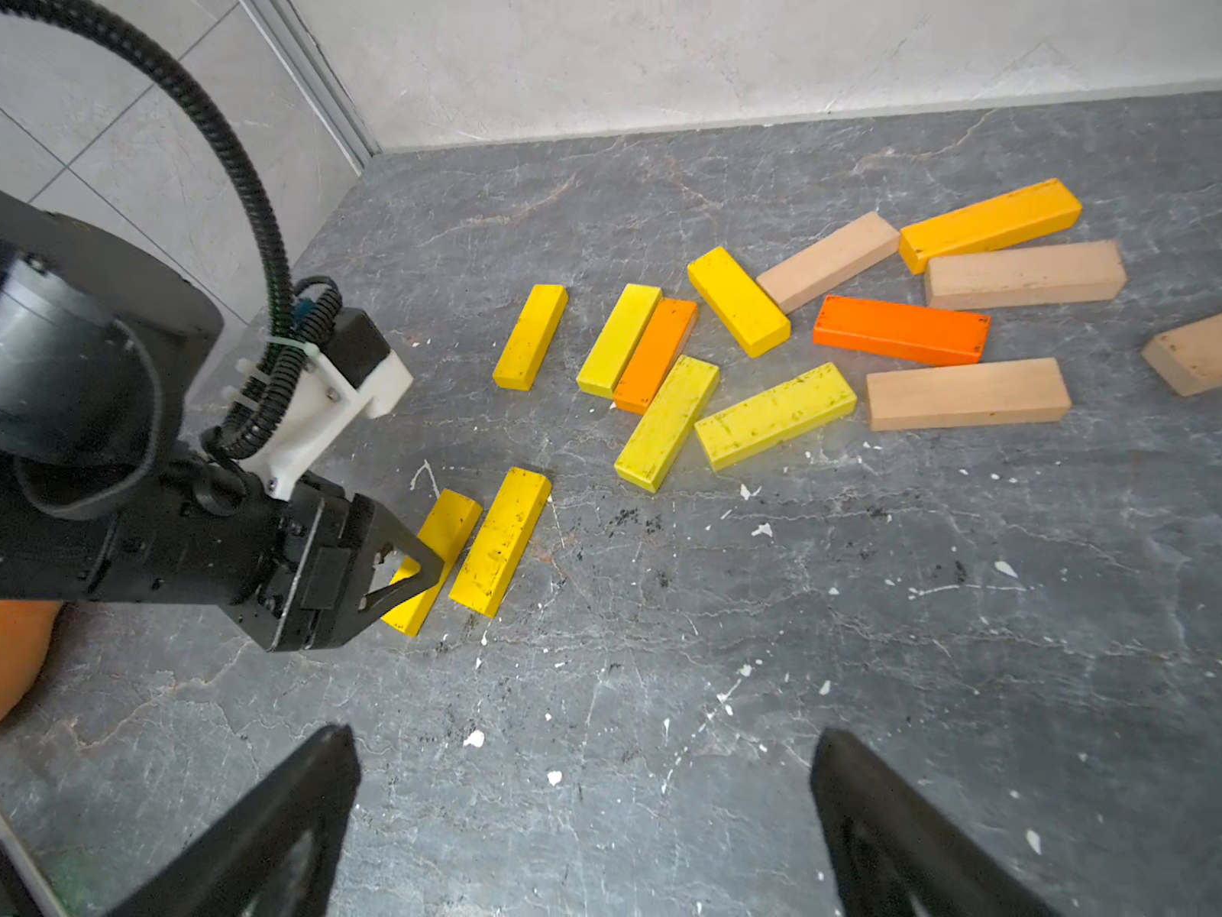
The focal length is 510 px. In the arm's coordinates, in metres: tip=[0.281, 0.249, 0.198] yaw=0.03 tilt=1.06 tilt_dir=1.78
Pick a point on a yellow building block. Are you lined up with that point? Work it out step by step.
Yellow building block: at (661, 434)
Going straight down, the gripper lands at: (713, 790)
Gap right in the picture ≈ -0.010 m
Gap up in the picture ≈ 0.180 m
Picture right, in the arm's axes = (cos(yaw), sin(yaw)) = (cos(0.03), sin(0.03)) = (1.000, 0.030)
Picture up, in the arm's axes = (-sin(yaw), cos(yaw)) = (-0.030, 1.000)
Move = gap right × picture right + gap up × picture up = -0.010 × (1.000, 0.030) + 0.180 × (-0.030, 1.000) = (-0.015, 0.180) m
Target = tip + move = (0.281, 0.249) + (-0.015, 0.180) = (0.266, 0.429) m
Distance to move = √((-0.015)² + 0.180²) = 0.181 m
Lined up (within 0.02 m)? 0.181 ≥ 0.02, so no
